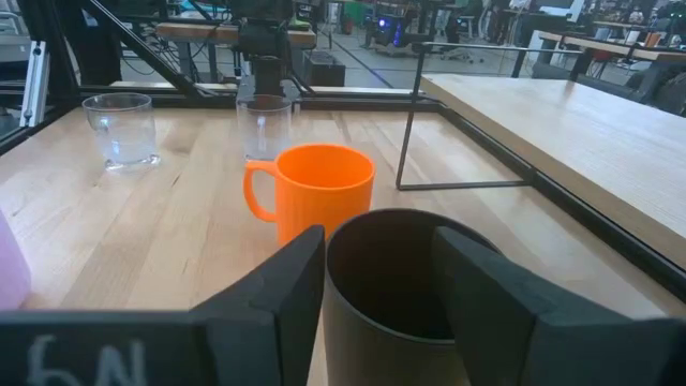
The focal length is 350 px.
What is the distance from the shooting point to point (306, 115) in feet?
2.204

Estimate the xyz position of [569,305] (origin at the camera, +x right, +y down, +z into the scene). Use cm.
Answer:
(4.1, 2.0, 6.2)

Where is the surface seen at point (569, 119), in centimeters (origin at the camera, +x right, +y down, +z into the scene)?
(16.7, -5.5, 25.4)

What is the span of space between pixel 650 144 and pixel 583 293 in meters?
0.153

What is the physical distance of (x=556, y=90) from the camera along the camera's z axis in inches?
13.04

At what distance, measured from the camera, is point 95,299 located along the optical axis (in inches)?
10.30

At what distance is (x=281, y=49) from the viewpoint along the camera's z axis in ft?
1.564

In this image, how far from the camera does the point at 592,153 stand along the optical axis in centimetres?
20.0

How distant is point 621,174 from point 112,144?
1.586ft

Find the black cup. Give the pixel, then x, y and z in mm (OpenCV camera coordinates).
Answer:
(391, 284), at (24, 46, 175)

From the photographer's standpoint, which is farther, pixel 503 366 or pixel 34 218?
pixel 34 218

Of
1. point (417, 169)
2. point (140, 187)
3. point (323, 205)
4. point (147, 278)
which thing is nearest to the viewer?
point (323, 205)

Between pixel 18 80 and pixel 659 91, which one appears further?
pixel 659 91

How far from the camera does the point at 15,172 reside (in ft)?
1.347

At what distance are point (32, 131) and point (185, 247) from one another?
0.401 meters

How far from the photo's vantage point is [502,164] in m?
0.545

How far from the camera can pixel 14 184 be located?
386 mm

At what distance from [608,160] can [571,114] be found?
8.8 cm
